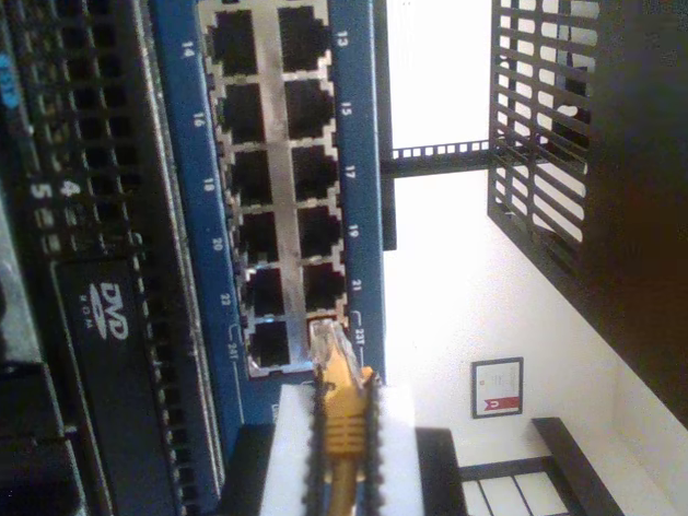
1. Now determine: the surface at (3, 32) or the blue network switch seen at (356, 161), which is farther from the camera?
blue network switch seen at (356, 161)
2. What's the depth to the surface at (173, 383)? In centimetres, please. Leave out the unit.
15.4
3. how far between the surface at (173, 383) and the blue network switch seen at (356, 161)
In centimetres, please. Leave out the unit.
6.6
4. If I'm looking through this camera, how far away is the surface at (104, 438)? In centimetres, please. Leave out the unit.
15.7
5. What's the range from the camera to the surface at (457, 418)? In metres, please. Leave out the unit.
3.232
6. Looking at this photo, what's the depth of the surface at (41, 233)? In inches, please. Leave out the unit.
5.4
